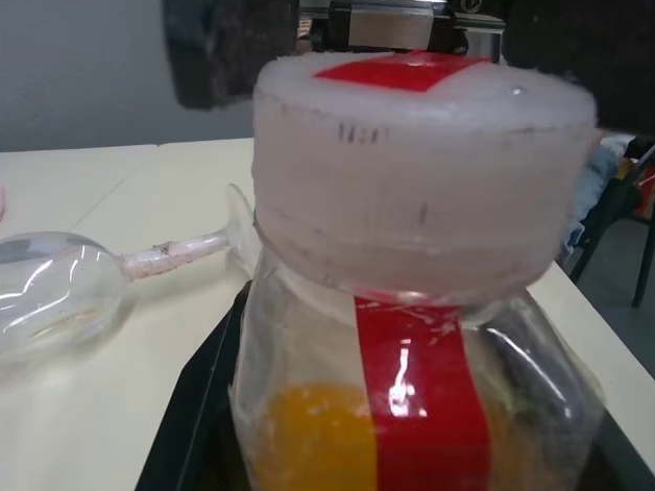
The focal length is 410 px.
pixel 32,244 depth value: 204 mm
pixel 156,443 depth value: 57 mm
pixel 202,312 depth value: 244 mm
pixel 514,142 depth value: 76 mm
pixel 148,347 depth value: 221 mm
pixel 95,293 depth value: 215 mm
